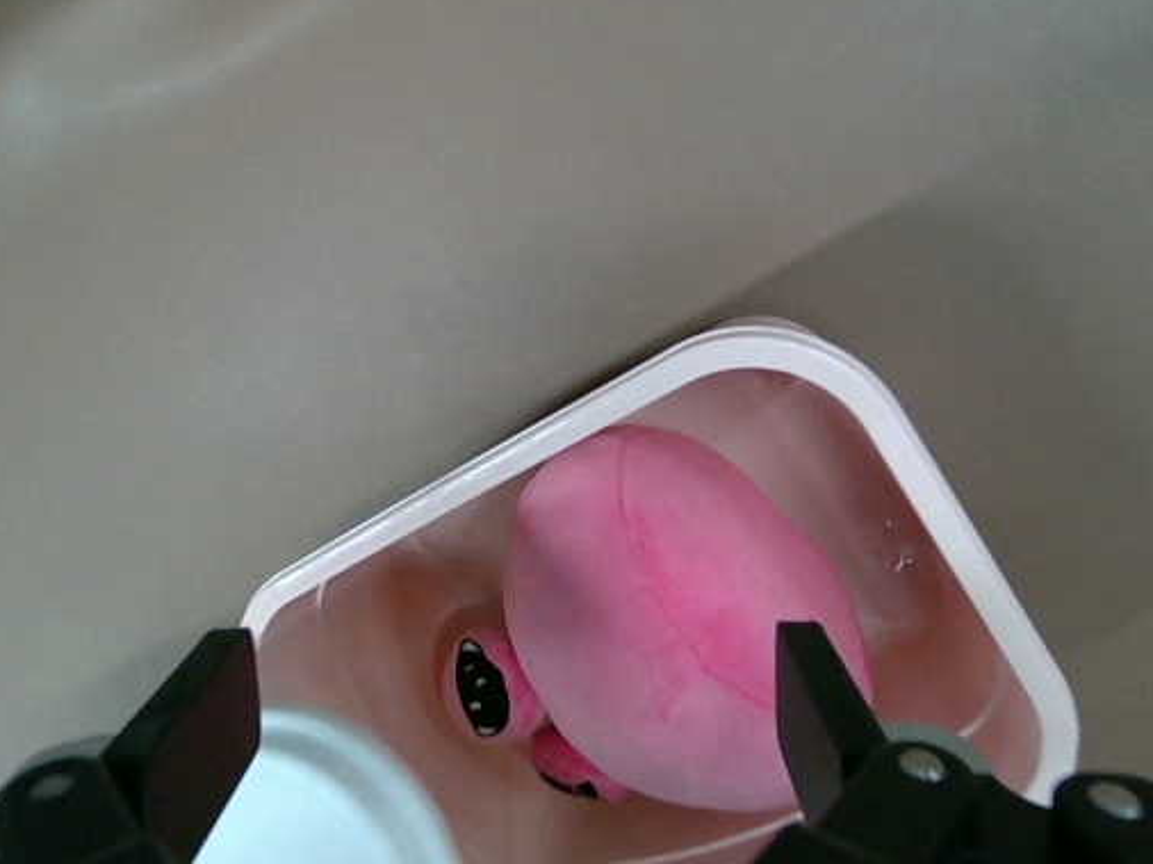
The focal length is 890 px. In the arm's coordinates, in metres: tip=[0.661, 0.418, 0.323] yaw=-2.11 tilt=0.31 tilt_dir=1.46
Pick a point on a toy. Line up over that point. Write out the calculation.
Toy: pixel (655, 568)
Where the gripper would land: (674, 372)
Offset right in the picture ≈ -0.008 m
Offset up in the picture ≈ -0.086 m
Picture right, in the arm's axes = (cos(yaw), sin(yaw)) = (cos(-2.11), sin(-2.11)) = (-0.513, -0.858)
Picture up, in the arm's axes = (-sin(yaw), cos(yaw)) = (0.858, -0.513)
Move = offset right × picture right + offset up × picture up = -0.008 × (-0.513, -0.858) + (-0.086) × (0.858, -0.513) = (-0.070, 0.051) m
Goal = tip + move = (0.661, 0.418) + (-0.070, 0.051) = (0.591, 0.469) m
Distance to move = √((-0.070)² + 0.051²) = 0.087 m
Lined up before moving (within 0.02 m)? 0.087 ≥ 0.02, so no
